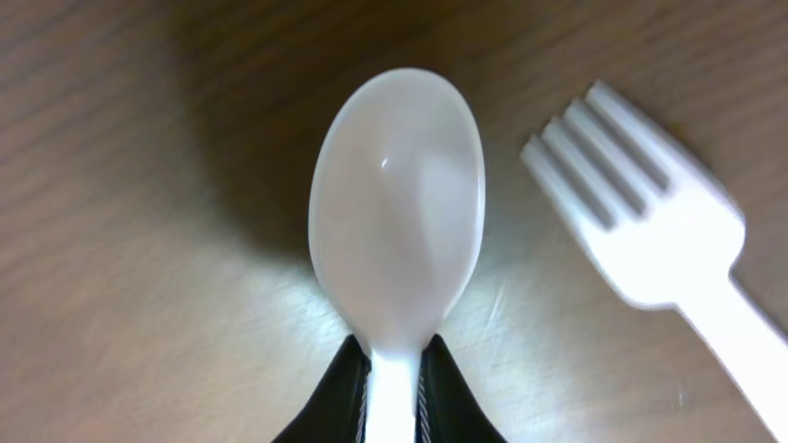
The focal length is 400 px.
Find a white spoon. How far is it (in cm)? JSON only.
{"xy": [398, 182], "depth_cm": 7.8}
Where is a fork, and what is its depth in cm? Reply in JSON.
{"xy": [649, 213], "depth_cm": 7.8}
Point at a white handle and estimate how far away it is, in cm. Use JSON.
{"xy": [740, 334], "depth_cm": 10.5}
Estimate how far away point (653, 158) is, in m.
0.077
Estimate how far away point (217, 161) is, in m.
0.080
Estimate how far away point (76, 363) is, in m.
0.106
